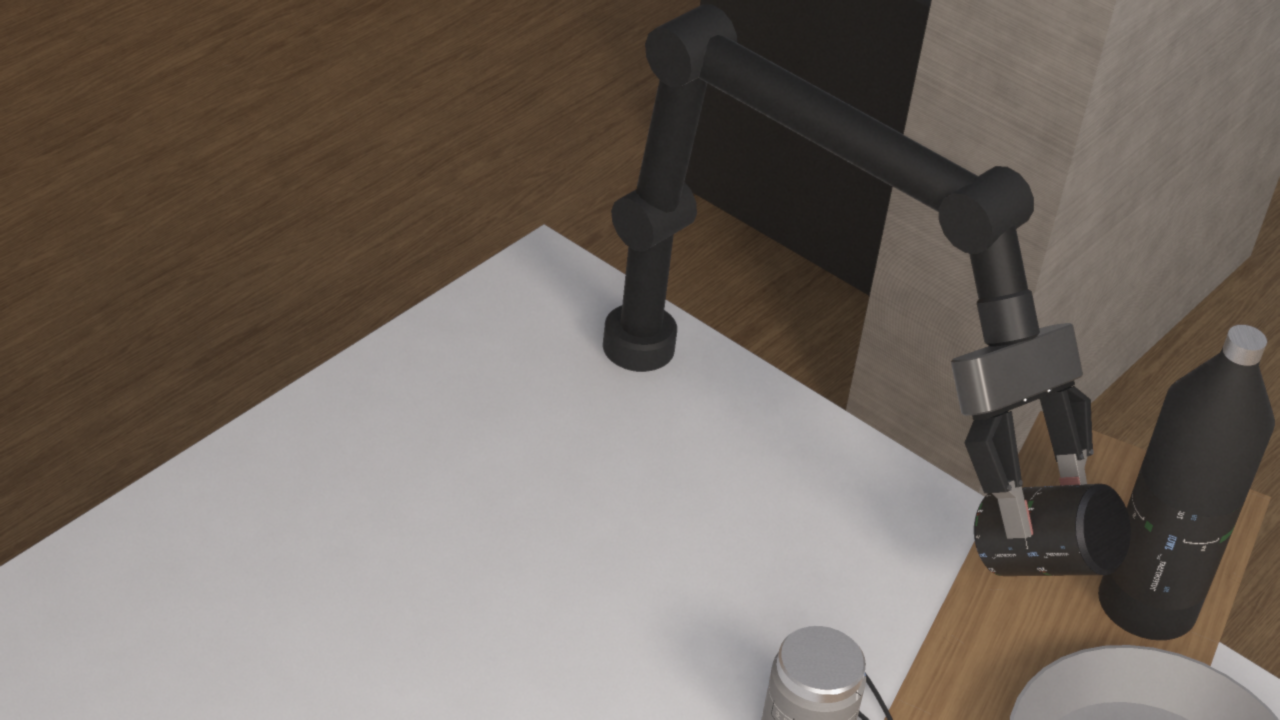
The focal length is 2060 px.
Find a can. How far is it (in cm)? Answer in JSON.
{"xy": [1060, 533], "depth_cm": 165.5}
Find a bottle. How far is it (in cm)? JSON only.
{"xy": [1191, 490], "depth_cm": 166.2}
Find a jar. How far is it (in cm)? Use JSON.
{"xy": [816, 677], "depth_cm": 158.7}
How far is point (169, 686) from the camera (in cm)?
165.5
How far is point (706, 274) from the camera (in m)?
3.522
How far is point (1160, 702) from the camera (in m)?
1.718
